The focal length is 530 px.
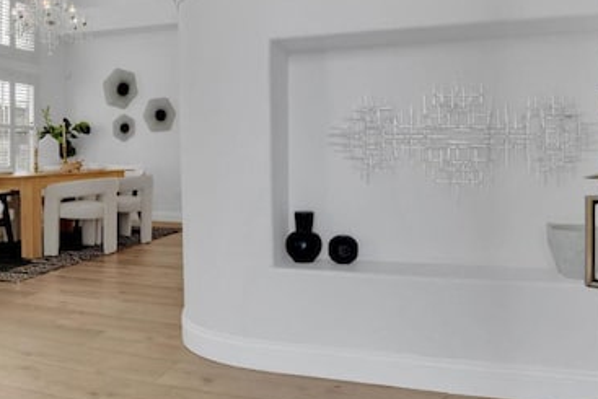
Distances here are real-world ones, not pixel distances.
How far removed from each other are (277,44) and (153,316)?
173 cm

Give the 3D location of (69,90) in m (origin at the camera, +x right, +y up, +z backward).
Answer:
(-3.50, 1.67, -7.81)

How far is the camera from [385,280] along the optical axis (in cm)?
221

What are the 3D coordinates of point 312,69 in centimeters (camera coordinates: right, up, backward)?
(6, 62, -248)

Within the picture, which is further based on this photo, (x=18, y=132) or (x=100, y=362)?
(x=18, y=132)

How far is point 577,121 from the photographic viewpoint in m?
2.27

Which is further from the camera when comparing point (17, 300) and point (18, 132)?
point (18, 132)

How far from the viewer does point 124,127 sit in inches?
298

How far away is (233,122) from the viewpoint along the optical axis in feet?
7.59

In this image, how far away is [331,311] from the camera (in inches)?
89.6

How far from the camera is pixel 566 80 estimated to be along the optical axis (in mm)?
2260

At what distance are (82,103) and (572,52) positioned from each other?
23.4ft

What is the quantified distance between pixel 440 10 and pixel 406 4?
14 centimetres

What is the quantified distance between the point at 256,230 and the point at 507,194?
1.12m

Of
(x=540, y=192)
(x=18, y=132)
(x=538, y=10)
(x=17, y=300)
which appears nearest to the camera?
(x=538, y=10)

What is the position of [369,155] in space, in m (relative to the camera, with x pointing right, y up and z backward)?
(0.32, 0.21, -2.46)

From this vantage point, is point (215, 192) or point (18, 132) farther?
point (18, 132)

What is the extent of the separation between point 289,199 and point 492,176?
0.93 meters

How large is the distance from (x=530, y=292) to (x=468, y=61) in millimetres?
1006

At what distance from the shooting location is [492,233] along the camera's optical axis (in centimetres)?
238

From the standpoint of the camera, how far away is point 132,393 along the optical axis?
6.90 ft

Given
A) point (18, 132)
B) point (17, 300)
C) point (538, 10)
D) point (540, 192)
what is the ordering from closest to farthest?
point (538, 10) → point (540, 192) → point (17, 300) → point (18, 132)

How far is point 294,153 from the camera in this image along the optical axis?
8.32 ft
